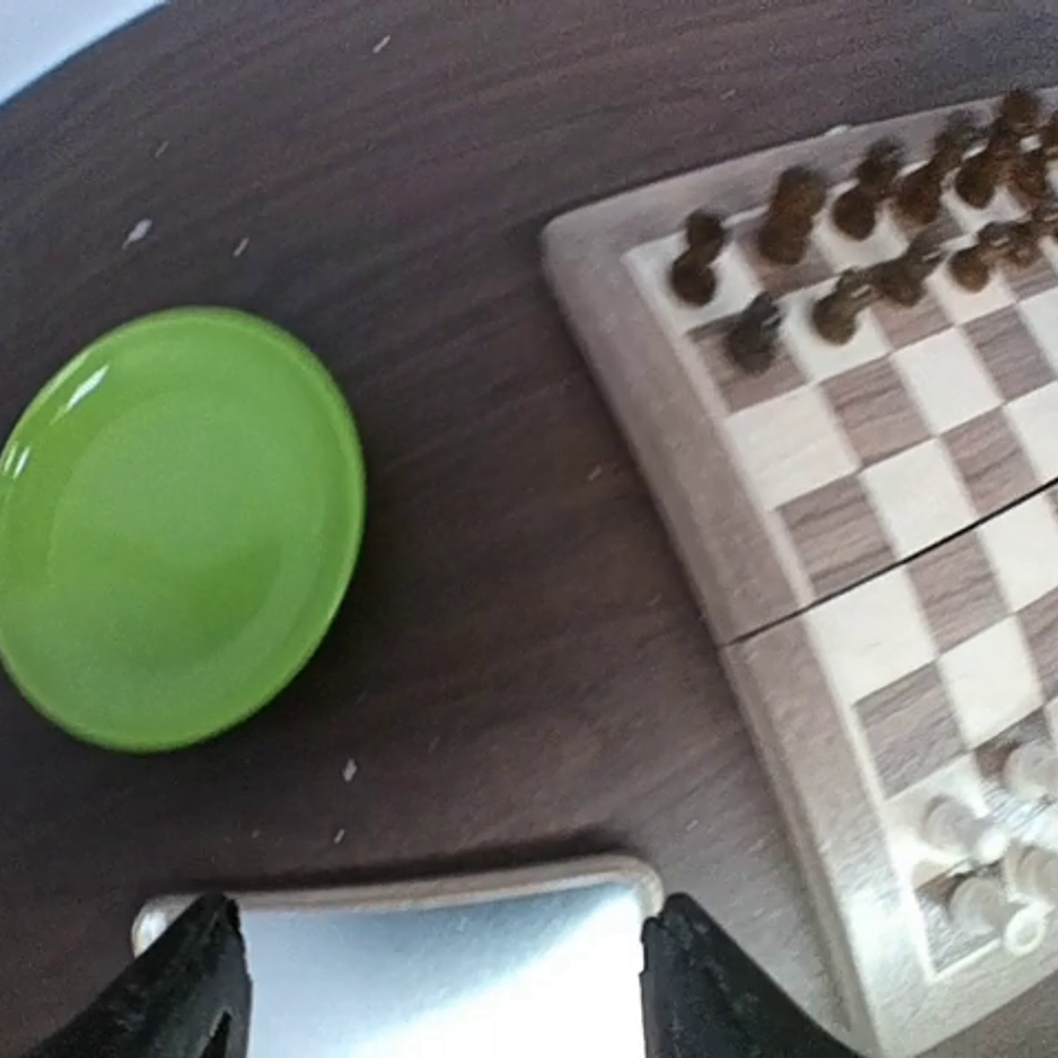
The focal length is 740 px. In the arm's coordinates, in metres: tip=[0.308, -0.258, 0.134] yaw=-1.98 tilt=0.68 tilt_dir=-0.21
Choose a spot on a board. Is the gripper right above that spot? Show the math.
Board: pixel (889, 505)
Where the gripper would land: (509, 825)
Error right in the picture ≈ 0.114 m
Error up in the picture ≈ 0.086 m
Picture right, in the arm's axes = (cos(yaw), sin(yaw)) = (cos(-1.98), sin(-1.98)) = (-0.398, -0.917)
Picture up, in the arm's axes = (-sin(yaw), cos(yaw)) = (0.917, -0.398)
Move = error right × picture right + error up × picture up = 0.114 × (-0.398, -0.917) + 0.086 × (0.917, -0.398) = (0.033, -0.139) m
New position = tip + move = (0.308, -0.258) + (0.033, -0.139) = (0.341, -0.397) m
Distance to move = √(0.033² + (-0.139)²) = 0.143 m
Lined up (within 0.02 m)? 0.143 ≥ 0.02, so no
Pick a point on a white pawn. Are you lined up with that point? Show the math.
White pawn: pixel (981, 909)
Where the gripper would land: (509, 825)
Error right in the picture ≈ 0.134 m
Error up in the picture ≈ -0.030 m
Picture right, in the arm's axes = (cos(yaw), sin(yaw)) = (cos(-1.98), sin(-1.98)) = (-0.398, -0.917)
Picture up, in the arm's axes = (-sin(yaw), cos(yaw)) = (0.917, -0.398)
Move = error right × picture right + error up × picture up = 0.134 × (-0.398, -0.917) + (-0.030) × (0.917, -0.398) = (-0.081, -0.111) m
New position = tip + move = (0.308, -0.258) + (-0.081, -0.111) = (0.227, -0.369) m
Distance to move = √((-0.081)² + (-0.111)²) = 0.137 m
Lined up (within 0.02 m)? 0.137 ≥ 0.02, so no
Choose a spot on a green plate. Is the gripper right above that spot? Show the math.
Green plate: pixel (175, 516)
Where the gripper would land: (509, 825)
Error right in the picture ≈ -0.112 m
Error up in the picture ≈ 0.098 m
Picture right, in the arm's axes = (cos(yaw), sin(yaw)) = (cos(-1.98), sin(-1.98)) = (-0.398, -0.917)
Picture up, in the arm's axes = (-sin(yaw), cos(yaw)) = (0.917, -0.398)
Move = error right × picture right + error up × picture up = -0.112 × (-0.398, -0.917) + 0.098 × (0.917, -0.398) = (0.134, 0.064) m
New position = tip + move = (0.308, -0.258) + (0.134, 0.064) = (0.442, -0.194) m
Distance to move = √(0.134² + 0.064²) = 0.148 m
Lined up (within 0.02 m)? 0.148 ≥ 0.02, so no
